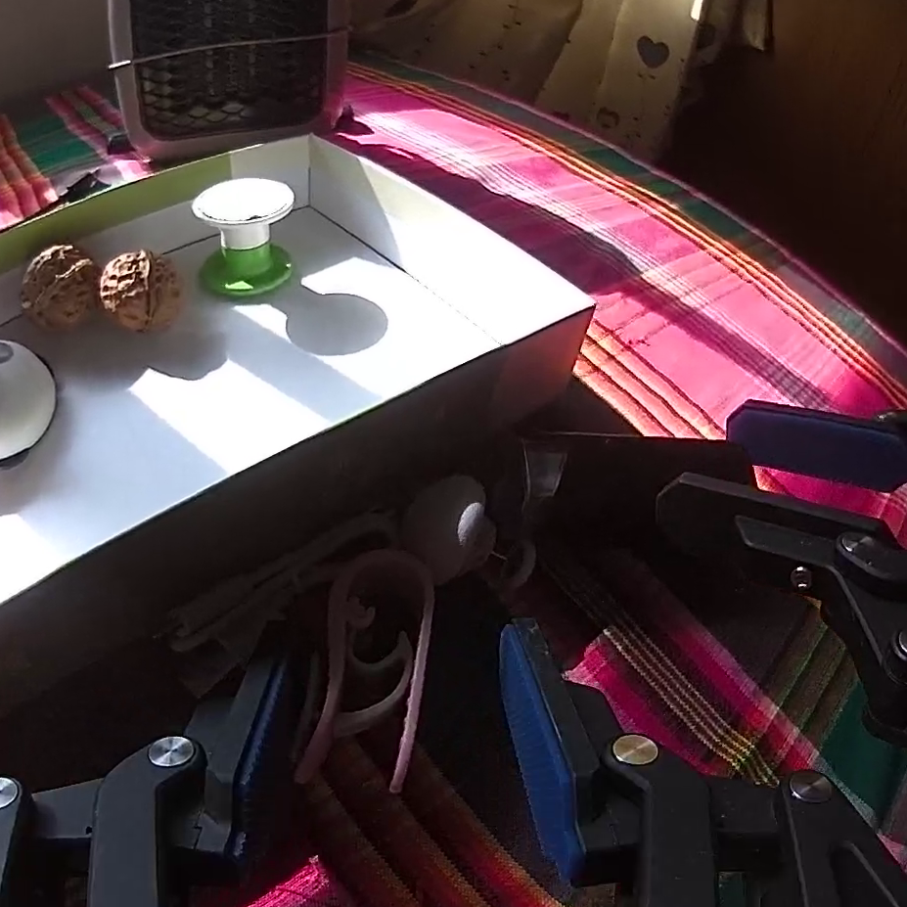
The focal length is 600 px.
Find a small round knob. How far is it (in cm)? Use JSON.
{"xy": [449, 521], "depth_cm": 13.0}
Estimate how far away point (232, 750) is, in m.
0.08
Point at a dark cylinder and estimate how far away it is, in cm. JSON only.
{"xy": [635, 467], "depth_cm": 13.5}
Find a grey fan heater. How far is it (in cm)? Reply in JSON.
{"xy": [229, 31], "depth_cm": 21.8}
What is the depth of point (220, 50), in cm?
22.3
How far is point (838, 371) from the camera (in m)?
0.22
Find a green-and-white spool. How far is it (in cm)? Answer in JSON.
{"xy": [244, 237], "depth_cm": 18.5}
